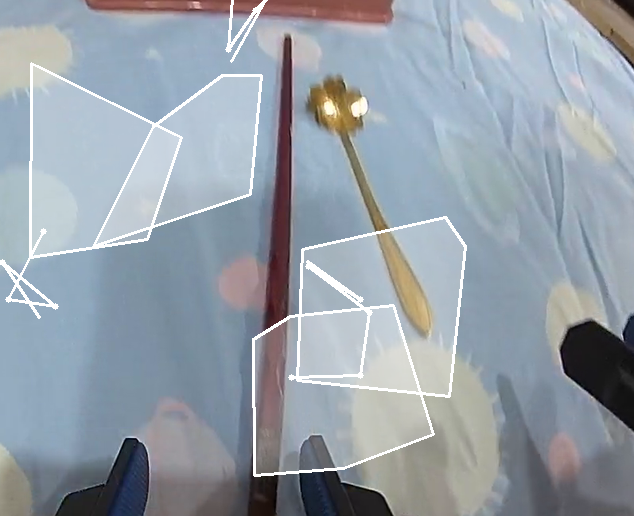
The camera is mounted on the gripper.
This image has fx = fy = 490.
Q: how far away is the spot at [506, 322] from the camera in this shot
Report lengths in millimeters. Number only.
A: 185
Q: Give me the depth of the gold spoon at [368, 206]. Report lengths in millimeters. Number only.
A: 195
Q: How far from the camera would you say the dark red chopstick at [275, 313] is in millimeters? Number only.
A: 155
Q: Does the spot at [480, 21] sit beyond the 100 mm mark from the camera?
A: yes
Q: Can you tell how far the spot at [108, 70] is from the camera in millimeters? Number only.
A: 200
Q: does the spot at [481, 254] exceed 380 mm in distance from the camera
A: no
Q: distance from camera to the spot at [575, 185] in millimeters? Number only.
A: 251
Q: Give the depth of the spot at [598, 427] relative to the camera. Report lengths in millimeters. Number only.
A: 175
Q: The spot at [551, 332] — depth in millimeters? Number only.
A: 191
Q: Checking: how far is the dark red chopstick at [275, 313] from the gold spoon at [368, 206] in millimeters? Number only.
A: 65
